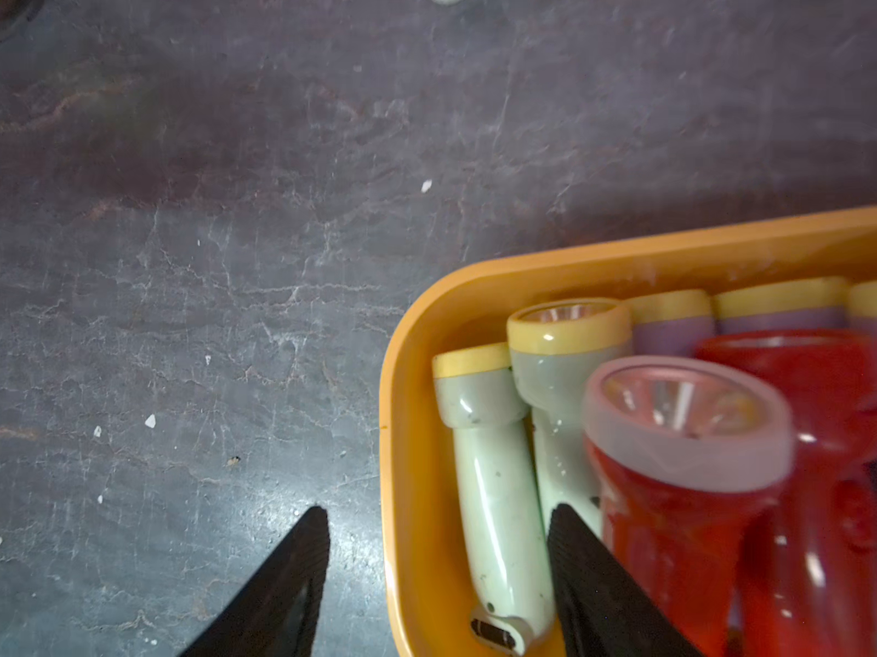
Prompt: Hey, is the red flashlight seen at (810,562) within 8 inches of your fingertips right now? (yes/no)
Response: yes

